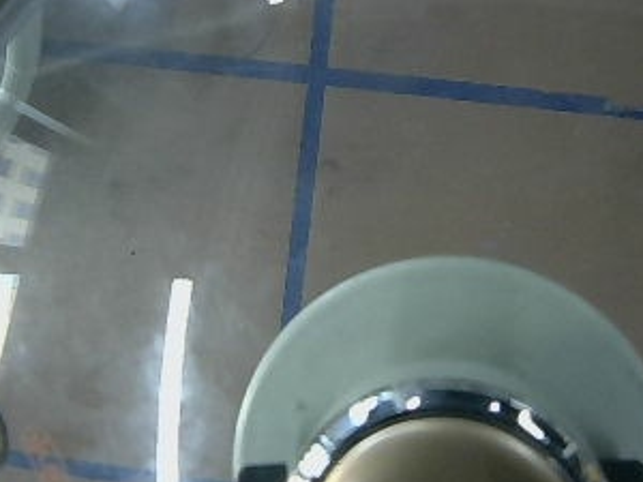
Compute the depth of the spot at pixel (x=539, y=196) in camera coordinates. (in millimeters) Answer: 519 mm
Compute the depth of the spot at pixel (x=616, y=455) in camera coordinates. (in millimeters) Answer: 154 mm
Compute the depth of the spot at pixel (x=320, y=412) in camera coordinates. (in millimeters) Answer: 160 mm
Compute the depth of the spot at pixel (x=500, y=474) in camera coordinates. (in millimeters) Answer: 137 mm
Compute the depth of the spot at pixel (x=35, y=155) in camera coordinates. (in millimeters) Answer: 219 mm
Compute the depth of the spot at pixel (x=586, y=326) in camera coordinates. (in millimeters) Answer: 157 mm
